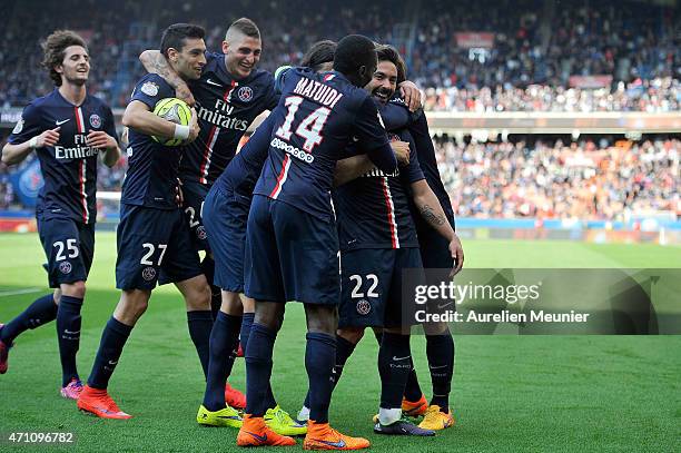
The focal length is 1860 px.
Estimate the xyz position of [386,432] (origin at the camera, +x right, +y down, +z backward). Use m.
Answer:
(0.26, 1.15, -10.42)

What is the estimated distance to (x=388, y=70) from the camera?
414 inches

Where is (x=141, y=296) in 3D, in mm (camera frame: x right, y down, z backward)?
(-1239, 437, -11625)

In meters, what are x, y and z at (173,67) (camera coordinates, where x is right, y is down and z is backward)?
(-1.05, -1.00, -11.66)

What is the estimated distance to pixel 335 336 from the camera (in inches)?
378

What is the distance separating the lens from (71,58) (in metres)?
13.5

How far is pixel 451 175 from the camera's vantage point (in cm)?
7237

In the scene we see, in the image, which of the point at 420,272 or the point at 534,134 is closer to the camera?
the point at 420,272

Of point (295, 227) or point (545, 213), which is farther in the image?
point (545, 213)

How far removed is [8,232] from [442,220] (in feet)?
174

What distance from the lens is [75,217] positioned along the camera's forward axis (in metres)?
13.3

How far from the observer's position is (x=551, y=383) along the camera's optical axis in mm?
14000

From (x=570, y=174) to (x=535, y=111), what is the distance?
486cm

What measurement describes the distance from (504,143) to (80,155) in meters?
64.1

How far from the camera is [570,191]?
67875 mm

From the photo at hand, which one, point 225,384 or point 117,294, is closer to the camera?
point 225,384

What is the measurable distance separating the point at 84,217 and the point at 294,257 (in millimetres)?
4365

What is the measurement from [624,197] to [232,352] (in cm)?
5681

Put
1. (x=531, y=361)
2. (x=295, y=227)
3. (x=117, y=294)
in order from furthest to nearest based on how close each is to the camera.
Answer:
(x=117, y=294) → (x=531, y=361) → (x=295, y=227)

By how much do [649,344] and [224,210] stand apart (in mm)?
8802

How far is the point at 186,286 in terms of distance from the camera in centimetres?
1190

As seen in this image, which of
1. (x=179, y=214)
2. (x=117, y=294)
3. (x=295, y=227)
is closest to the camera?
(x=295, y=227)

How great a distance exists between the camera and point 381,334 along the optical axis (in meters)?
12.2
